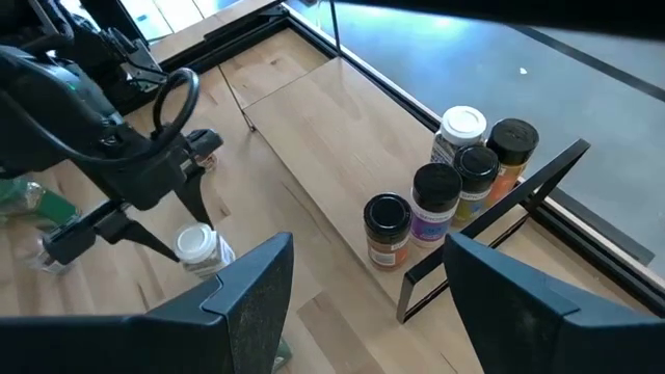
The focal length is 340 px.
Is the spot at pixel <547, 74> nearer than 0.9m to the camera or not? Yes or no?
no
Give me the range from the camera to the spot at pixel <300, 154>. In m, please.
It's 0.50m away.
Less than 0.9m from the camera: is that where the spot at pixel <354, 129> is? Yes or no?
yes
